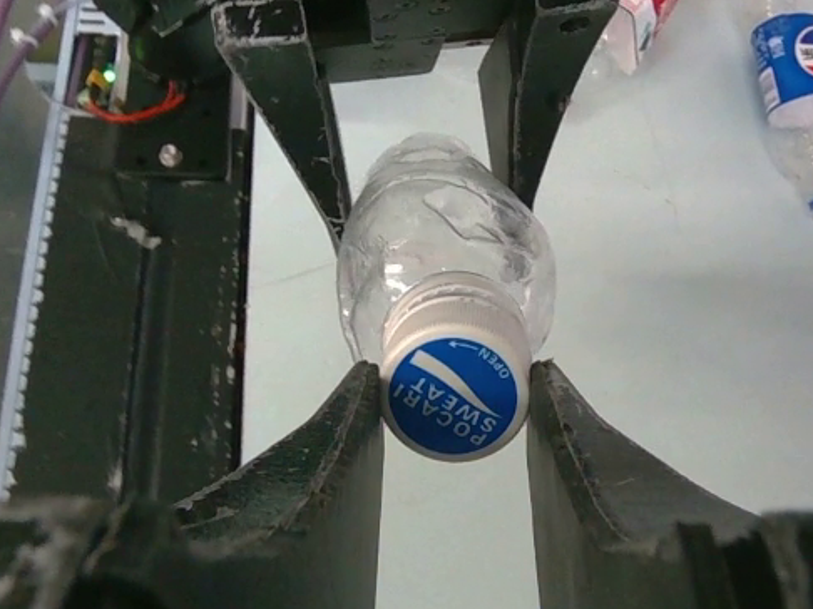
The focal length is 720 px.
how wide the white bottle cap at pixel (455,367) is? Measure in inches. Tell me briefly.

Looks like 1.1 inches.

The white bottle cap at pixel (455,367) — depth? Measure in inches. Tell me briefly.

Close to 5.2 inches.

